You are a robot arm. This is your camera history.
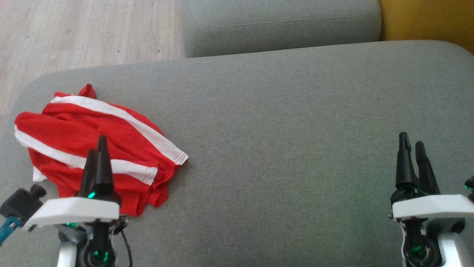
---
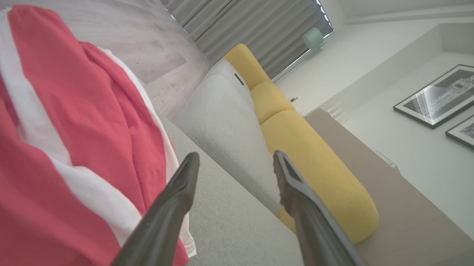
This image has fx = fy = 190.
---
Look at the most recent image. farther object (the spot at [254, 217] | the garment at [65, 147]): spot at [254, 217]
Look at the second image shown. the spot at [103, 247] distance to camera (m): 0.14
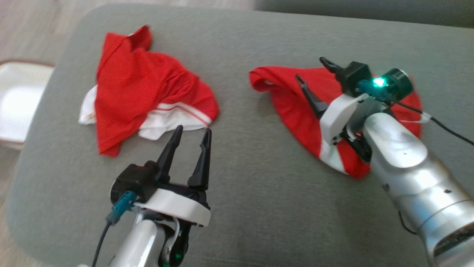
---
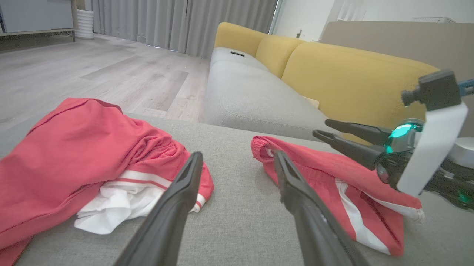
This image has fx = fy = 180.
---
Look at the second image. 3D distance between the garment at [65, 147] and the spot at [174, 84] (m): 1.47
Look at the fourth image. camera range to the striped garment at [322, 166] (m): 0.27
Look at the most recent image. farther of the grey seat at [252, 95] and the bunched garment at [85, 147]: grey seat
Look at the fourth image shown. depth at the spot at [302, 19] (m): 2.10
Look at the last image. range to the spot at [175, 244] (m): 0.06
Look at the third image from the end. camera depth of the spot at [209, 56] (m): 3.58
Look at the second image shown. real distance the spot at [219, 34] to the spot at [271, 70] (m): 1.16
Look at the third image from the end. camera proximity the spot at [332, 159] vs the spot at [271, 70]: spot at [332, 159]
